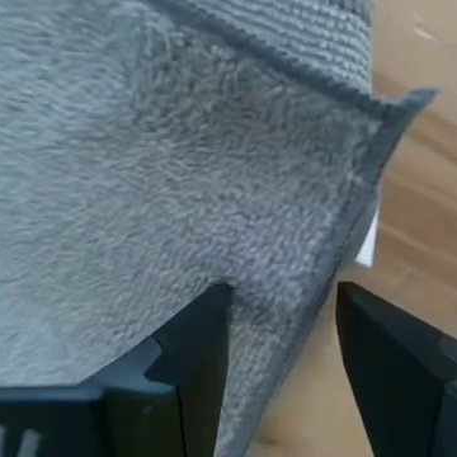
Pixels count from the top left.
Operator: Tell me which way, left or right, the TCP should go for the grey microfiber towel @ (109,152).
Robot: left
